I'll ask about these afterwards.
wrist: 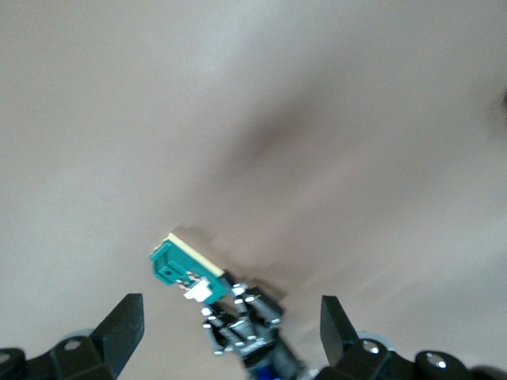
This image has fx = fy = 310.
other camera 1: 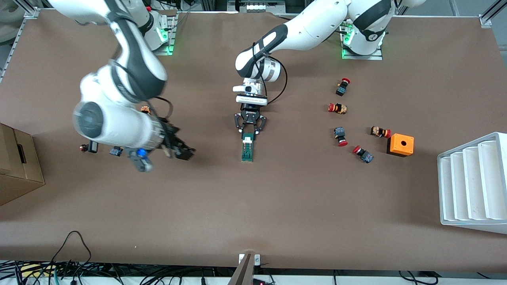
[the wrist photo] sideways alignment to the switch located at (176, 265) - 3.7 inches to the left
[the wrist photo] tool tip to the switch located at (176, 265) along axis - 9.7 inches
